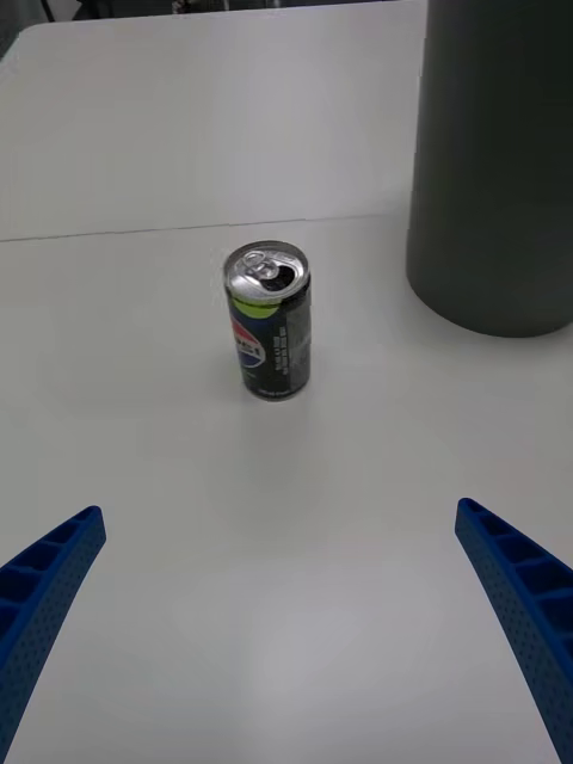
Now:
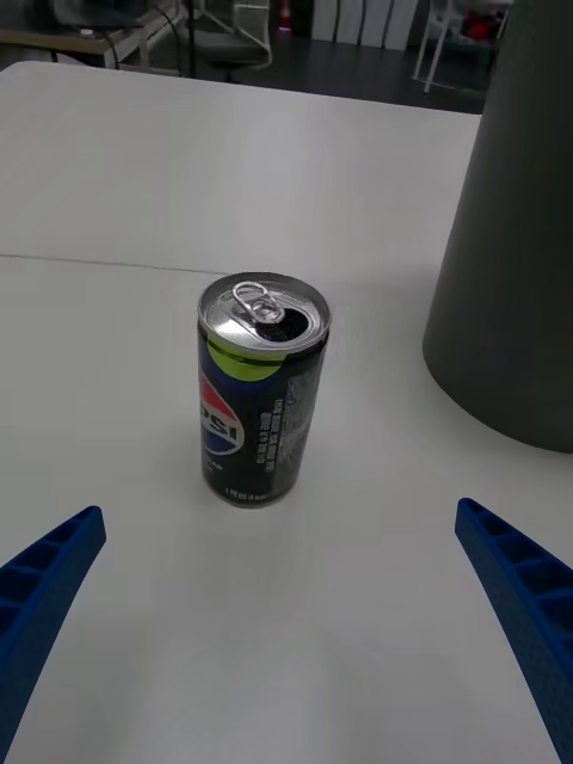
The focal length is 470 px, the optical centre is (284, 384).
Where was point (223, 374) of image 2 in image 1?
[245, 316]
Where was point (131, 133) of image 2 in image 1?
[140, 92]
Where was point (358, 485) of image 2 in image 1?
[353, 378]
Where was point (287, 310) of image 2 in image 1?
[280, 267]
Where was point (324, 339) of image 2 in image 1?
[307, 283]
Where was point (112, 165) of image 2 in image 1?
[130, 132]
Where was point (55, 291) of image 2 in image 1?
[113, 260]
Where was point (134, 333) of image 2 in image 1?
[178, 286]
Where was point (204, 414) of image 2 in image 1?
[238, 342]
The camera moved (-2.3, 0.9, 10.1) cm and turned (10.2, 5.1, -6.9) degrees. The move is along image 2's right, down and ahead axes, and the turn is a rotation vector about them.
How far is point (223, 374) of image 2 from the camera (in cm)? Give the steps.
Match in image 1: (245, 316)
Lens distortion: small
With the camera's turn undone = (245, 316) rotated by (-10.2, -5.1, 6.9) degrees = (207, 393)
Disparity in y = 393 - 374 = 19 px
Pixels from centre = 393 - 384 = 9 px
Depth = (focal length * move down - pixels from centre * move ahead) / disparity = (470 * 0.9 - 9 * 10.1) / 19 = (423 - 90.9) / 19 = 332.1 / 19 = 17.5 cm
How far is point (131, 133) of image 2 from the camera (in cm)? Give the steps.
Match in image 1: (140, 92)
Lens distortion: small
With the camera's turn undone = (140, 92) rotated by (-10.2, -5.1, 6.9) degrees = (138, 175)
Disparity in y = 175 - 133 = 42 px
Pixels from centre = 175 - 384 = -209 px
Depth = (focal length * move down - pixels from centre * move ahead) / disparity = (470 * 0.9 - (-209) * 10.1) / 42 = (423 - (-2110.9)) / 42 = 2533.9 / 42 = 60.3 cm
